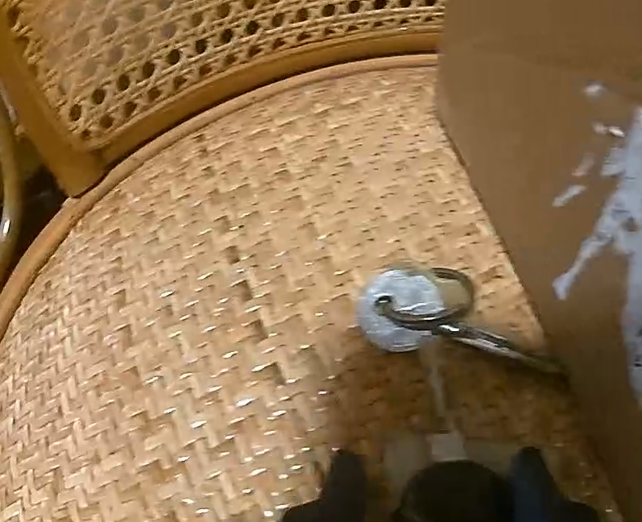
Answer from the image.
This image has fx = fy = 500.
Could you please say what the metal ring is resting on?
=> The metal ring is resting on the woven surface.
How far does the camera sit from the rattan chair located at (162, 374)?
=> About 159 millimetres
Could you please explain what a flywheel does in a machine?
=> A flywheel stores rotational energy and helps keep a machine's speed steady.
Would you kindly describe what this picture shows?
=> A round silvery disc attached to a metal ring rests on a woven, wicker-like surface, with brown cardboard on the right and the dark tips of a gripper at the bottom.
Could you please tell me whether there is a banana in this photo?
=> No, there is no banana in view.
how far away is pixel (18, 397) from the camera in this shot
=> About 164 millimetres
